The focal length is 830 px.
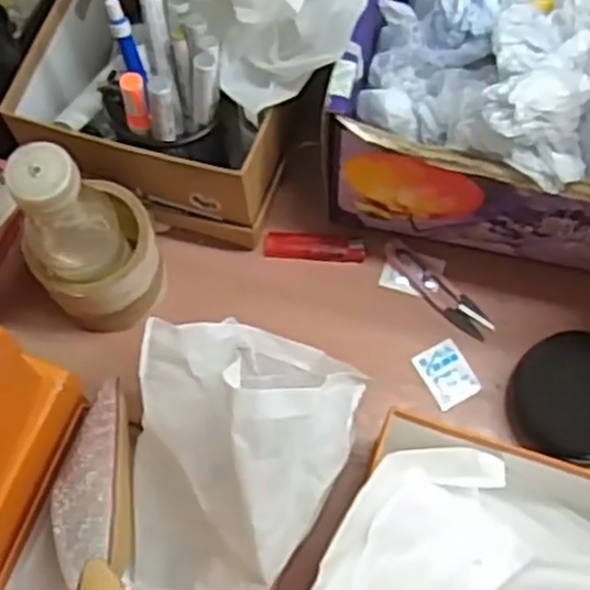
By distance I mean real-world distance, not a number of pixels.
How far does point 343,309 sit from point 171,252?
5.72 inches

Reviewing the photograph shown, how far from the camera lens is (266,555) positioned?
482 mm

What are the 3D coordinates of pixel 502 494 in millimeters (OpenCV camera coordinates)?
(140, 134, 555)

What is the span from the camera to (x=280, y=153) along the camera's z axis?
0.63 meters

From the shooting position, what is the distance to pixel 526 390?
0.58 metres

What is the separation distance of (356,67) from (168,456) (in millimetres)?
280

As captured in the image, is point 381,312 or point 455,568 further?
point 381,312

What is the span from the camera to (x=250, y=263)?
66.2 cm

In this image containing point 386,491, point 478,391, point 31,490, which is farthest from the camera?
point 478,391

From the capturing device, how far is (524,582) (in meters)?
0.44

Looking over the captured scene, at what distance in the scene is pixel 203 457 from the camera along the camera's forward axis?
517 mm

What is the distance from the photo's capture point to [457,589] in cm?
50.0

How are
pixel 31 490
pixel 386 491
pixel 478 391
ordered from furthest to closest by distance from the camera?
pixel 478 391 > pixel 31 490 > pixel 386 491

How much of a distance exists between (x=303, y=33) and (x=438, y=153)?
117 millimetres

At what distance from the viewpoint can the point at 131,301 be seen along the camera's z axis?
0.60 meters

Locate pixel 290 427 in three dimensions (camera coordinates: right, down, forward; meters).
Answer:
(-0.003, 0.076, 0.476)

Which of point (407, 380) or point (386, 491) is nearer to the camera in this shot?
point (386, 491)

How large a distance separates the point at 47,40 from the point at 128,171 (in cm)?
11.5

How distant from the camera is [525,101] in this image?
1.581 feet

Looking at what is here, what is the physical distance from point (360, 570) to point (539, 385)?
203mm

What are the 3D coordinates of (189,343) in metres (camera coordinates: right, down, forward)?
(-0.066, 0.031, 0.525)

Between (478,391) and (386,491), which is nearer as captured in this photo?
(386,491)
